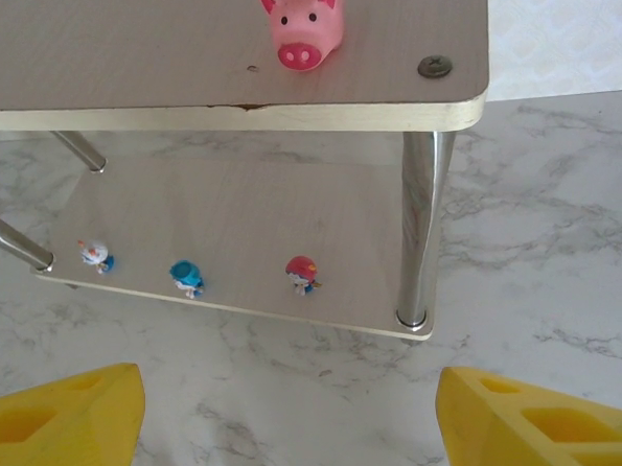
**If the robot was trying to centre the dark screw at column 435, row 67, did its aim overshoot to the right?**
no

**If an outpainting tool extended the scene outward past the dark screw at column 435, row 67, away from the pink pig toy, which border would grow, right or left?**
right

